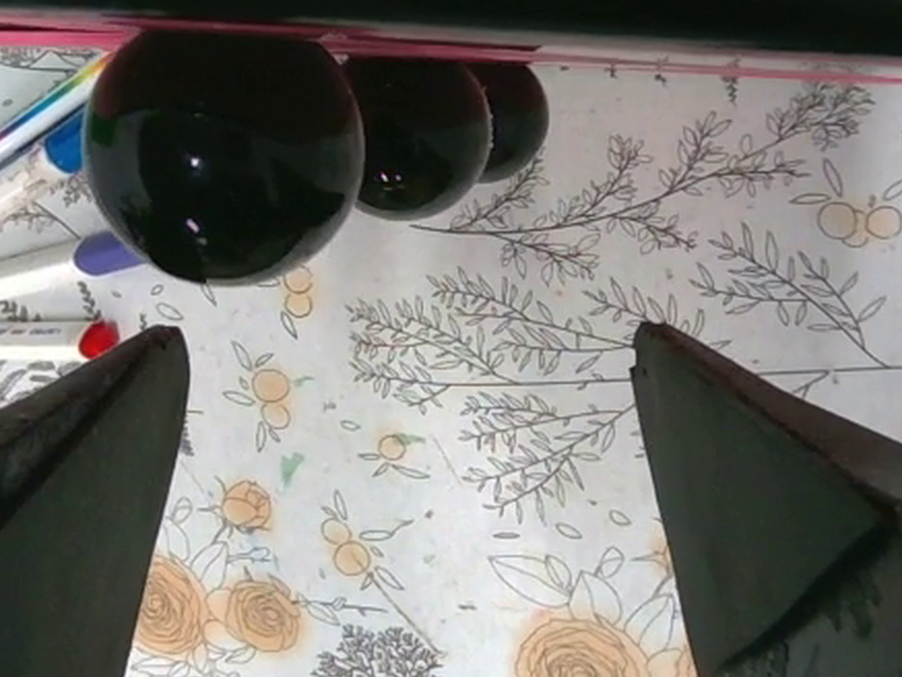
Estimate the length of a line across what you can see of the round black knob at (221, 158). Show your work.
Actual size: about 2.9 cm
Edges: (86, 150), (362, 167)
Size in pixels = sqrt((362 - 86)^2 + (167 - 150)^2) = 277 px
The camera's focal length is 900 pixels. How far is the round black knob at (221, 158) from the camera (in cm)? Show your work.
Distance from the camera = focal length * actual size / size in pixels = 900 * 2.9 / 277 = 9.4 cm
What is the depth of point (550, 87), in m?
0.24
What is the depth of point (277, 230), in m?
0.09
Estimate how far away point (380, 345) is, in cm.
26.7
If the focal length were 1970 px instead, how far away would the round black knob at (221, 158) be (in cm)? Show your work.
Distance from the camera = focal length * actual size / size in pixels = 1970 * 2.9 / 277 = 20.6 cm
